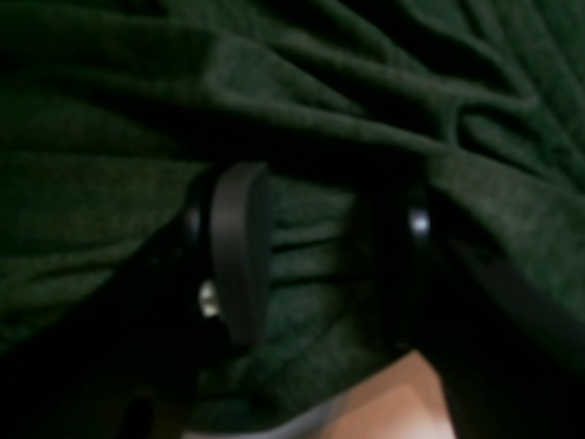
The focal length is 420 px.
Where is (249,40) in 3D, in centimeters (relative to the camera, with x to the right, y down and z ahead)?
(-1.1, -4.6, 11.0)

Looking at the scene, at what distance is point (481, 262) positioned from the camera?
7.4 cm

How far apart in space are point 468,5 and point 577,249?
0.211 feet

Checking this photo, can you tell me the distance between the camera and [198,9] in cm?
11.2

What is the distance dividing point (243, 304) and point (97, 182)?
0.210ft

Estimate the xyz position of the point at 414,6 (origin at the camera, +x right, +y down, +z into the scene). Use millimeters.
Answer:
(29, -51, 99)

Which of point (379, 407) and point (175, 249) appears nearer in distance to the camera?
point (175, 249)

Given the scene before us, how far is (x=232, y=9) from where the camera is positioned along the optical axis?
0.365ft

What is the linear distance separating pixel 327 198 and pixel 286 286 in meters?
0.03

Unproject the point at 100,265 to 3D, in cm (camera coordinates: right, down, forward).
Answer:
(-5.5, 1.3, 12.6)

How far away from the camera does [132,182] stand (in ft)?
0.40

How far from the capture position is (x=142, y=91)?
115 mm

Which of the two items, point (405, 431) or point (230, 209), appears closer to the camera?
point (230, 209)

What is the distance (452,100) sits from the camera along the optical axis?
9.9cm

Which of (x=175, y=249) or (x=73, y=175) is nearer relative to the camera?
(x=175, y=249)

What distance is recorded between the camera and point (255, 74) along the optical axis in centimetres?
10.9

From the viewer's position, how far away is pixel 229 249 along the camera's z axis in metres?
0.09

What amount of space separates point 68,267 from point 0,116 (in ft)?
0.15

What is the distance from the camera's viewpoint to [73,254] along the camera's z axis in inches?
4.99

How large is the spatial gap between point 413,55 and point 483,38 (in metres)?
0.02

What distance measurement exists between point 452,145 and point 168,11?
0.08 metres
